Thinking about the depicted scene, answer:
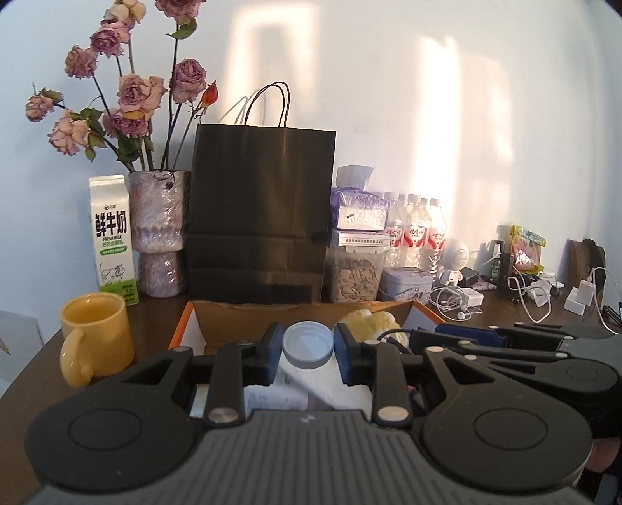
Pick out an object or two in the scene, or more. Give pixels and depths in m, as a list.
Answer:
- seed jar (356, 278): 0.558 m
- yellow mug (95, 342): 0.255 m
- milk carton (113, 237): 0.412 m
- white bottle cap (308, 345): 0.128 m
- black paper bag (261, 214): 0.507 m
- open cardboard box (218, 319): 0.366 m

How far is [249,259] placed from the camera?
20.58 inches

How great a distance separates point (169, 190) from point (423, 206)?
0.559 meters

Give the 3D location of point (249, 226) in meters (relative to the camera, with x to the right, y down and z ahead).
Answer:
(-0.106, -0.058, 0.509)

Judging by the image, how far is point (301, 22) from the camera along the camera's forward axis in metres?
0.503

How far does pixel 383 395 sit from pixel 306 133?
0.487 meters

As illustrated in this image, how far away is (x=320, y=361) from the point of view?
123mm

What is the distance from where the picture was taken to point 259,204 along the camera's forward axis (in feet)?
1.651

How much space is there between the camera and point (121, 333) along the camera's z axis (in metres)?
0.291

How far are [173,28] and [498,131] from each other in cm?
90.9

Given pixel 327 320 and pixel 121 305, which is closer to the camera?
pixel 121 305

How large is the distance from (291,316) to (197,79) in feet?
1.247

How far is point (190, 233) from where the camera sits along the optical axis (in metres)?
0.491

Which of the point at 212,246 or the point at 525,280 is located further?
the point at 525,280

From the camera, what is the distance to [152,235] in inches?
18.21

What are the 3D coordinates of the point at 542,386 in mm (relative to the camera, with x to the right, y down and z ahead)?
(95, 52, 80)

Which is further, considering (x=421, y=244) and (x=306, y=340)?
(x=421, y=244)

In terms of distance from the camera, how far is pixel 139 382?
0.073 m
